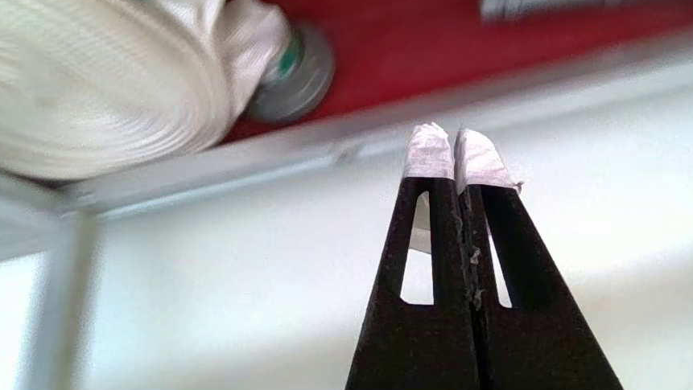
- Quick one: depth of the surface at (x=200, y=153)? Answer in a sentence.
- From where the picture was taken, the surface at (x=200, y=153) is about 47.8cm away.
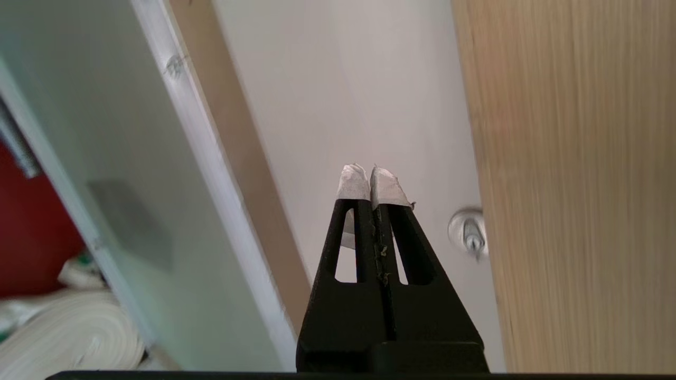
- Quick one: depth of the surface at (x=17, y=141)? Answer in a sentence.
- From where the picture was taken, the surface at (x=17, y=141) is about 57.3cm away.
